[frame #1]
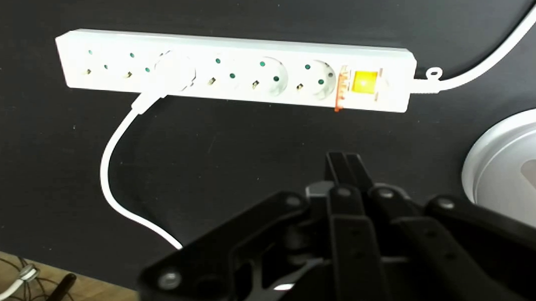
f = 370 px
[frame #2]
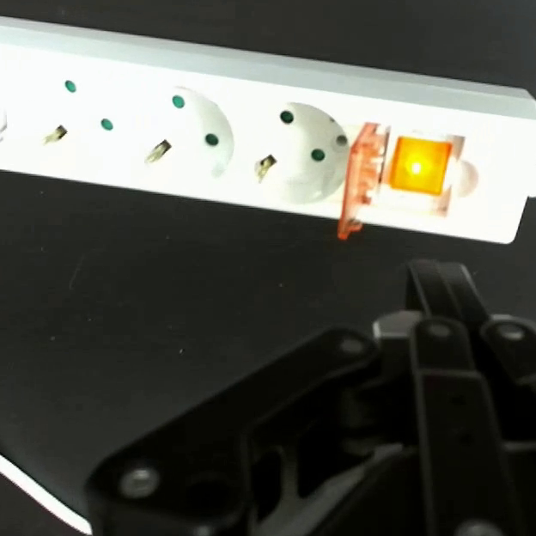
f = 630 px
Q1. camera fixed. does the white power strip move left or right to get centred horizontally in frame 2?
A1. Right

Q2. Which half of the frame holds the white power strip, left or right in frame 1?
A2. Right

